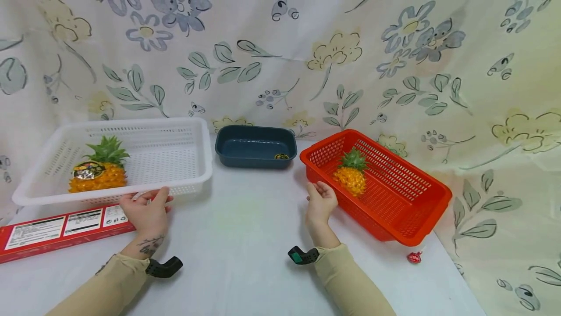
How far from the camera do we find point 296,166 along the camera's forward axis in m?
0.668

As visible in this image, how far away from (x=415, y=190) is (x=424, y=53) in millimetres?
420

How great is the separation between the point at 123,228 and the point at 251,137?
0.443 metres

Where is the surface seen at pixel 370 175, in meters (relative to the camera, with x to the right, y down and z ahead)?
(0.294, 0.062, 0.675)

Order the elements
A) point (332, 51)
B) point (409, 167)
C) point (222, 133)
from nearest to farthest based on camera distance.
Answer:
point (332, 51) < point (409, 167) < point (222, 133)

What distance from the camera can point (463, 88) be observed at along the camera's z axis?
1.645 feet

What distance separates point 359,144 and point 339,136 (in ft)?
0.269

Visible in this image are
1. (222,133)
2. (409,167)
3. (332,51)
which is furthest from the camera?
(222,133)

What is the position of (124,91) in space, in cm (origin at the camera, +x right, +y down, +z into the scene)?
(-41.9, -20.0, 55.0)

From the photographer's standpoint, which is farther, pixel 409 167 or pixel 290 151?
pixel 290 151

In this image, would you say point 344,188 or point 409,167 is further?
point 409,167

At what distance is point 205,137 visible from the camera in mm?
558

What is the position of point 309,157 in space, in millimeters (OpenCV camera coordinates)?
(81, -2, 578)

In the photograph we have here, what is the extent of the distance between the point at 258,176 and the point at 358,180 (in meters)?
0.284

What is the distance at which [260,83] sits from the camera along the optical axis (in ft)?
1.815

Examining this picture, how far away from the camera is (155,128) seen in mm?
630

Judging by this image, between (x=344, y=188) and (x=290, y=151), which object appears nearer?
(x=344, y=188)

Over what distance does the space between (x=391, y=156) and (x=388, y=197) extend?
0.459ft

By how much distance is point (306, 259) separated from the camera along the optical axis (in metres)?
0.405

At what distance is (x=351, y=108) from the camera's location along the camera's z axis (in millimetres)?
654

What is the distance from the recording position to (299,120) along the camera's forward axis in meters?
0.685

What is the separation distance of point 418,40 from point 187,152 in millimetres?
711

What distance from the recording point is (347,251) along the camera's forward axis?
0.389 metres
